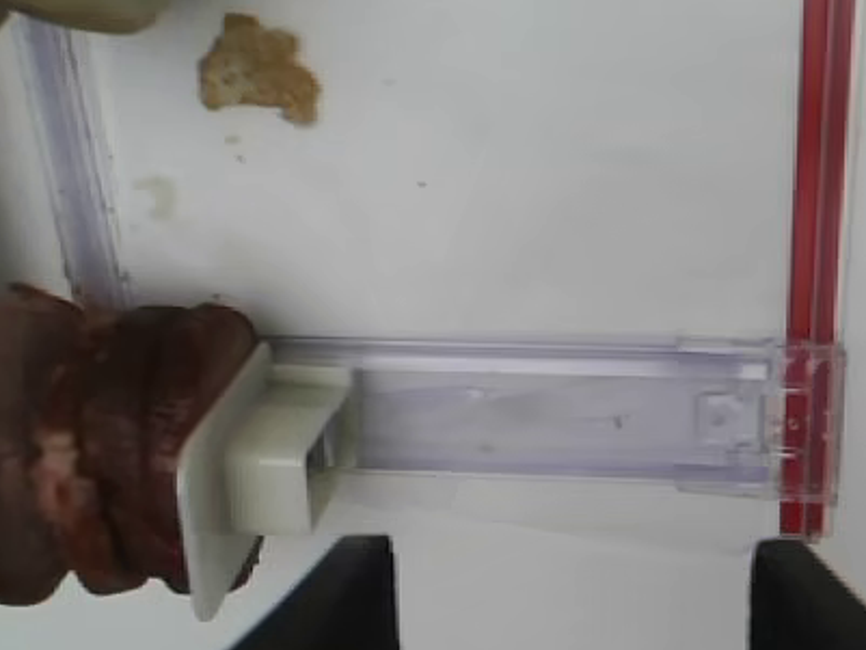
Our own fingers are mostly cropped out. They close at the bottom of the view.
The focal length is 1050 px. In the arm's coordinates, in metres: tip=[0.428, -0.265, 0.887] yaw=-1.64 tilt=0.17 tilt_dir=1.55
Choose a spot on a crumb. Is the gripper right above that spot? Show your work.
Crumb: pixel (251, 70)
Where the gripper would land: (666, 274)
Gap right in the picture: about -0.089 m
Gap up in the picture: about 0.041 m
Picture right, in the arm's axes = (cos(yaw), sin(yaw)) = (cos(-1.64), sin(-1.64)) = (-0.069, -0.998)
Picture up, in the arm's axes = (-sin(yaw), cos(yaw)) = (0.998, -0.069)
Move = gap right * picture right + gap up * picture up = -0.089 * (-0.069, -0.998) + 0.041 * (0.998, -0.069) = (0.047, 0.086) m
Target = tip + move = (0.428, -0.265) + (0.047, 0.086) = (0.475, -0.179) m
Length of the move = sqrt(0.047^2 + 0.086^2) = 0.098 m
Lined up (within 0.02 m)? 0.098 >= 0.02, so no
